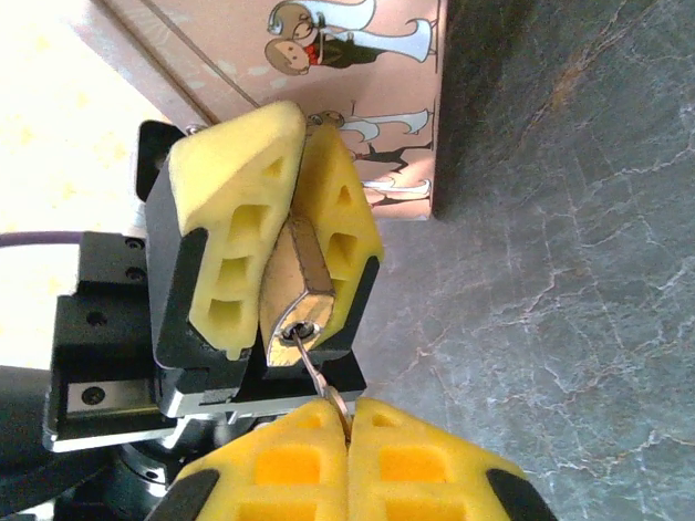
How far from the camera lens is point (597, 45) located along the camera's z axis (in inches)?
5.88

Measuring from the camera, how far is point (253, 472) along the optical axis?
0.066m

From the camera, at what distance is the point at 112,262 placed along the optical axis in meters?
0.144

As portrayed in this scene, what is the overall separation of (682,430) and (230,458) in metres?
0.115

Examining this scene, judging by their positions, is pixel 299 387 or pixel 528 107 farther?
pixel 528 107

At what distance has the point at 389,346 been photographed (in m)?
0.284

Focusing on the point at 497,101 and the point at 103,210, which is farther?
the point at 103,210

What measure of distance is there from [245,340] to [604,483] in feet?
0.380

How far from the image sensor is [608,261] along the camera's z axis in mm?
137

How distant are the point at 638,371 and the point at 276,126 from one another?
0.122 m

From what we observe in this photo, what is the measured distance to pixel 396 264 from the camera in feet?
0.941

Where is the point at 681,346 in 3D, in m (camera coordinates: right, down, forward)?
(0.089, 0.023, 0.113)

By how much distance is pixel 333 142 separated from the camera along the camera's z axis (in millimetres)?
109

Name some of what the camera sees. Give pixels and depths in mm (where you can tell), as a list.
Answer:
- thin silvery key (320, 378)
- small brass padlock (298, 287): 98 mm

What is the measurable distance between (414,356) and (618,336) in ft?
0.431

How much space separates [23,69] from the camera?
0.634 meters

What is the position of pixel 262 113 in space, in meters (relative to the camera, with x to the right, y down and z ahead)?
(-0.022, -0.038, 0.110)

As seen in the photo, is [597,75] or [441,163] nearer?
[597,75]
